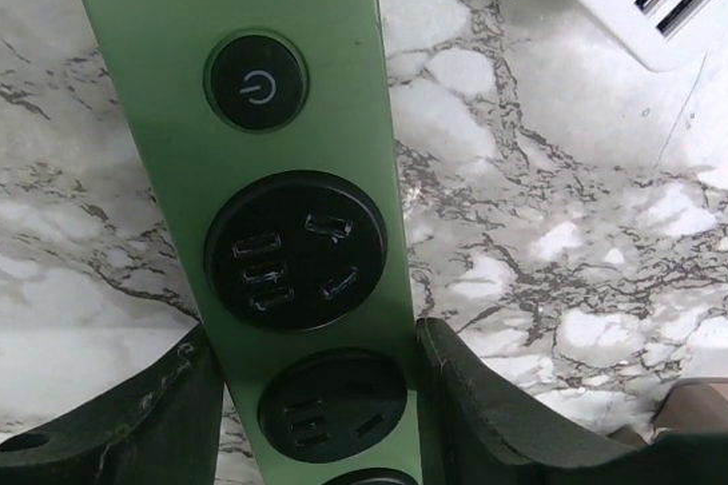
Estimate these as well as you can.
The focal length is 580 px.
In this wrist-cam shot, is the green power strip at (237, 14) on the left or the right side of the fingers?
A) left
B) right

A

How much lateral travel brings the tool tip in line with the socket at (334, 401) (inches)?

Right by 0.1 inches.

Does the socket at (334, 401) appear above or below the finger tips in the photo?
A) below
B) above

A

